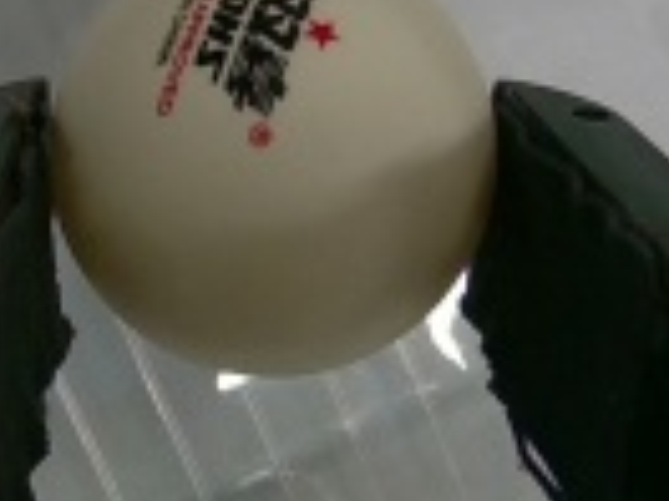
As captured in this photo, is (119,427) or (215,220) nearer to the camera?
(215,220)

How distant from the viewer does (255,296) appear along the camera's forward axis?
0.302ft

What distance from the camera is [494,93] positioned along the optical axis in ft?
0.36

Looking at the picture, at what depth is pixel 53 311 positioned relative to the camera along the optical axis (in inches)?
3.87

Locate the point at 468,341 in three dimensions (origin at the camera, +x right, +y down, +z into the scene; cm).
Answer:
(1.7, 1.2, 15.1)

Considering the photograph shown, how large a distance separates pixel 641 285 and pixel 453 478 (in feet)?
0.27

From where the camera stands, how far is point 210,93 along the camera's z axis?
0.291ft

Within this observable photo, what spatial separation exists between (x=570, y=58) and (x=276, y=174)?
6.9cm

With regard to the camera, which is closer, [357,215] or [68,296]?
[357,215]

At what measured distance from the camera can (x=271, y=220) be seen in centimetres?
8.9

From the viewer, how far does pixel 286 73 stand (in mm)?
89

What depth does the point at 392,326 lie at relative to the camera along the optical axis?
0.321ft

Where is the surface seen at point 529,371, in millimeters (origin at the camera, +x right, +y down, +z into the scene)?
(16, 10, 96)

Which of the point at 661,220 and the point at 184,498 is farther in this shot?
the point at 184,498

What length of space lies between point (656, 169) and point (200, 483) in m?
0.08

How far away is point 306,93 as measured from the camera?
89mm

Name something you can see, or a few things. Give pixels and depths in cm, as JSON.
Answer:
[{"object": "white ping-pong ball", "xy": [271, 154], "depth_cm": 8.8}]

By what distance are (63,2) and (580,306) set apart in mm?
73
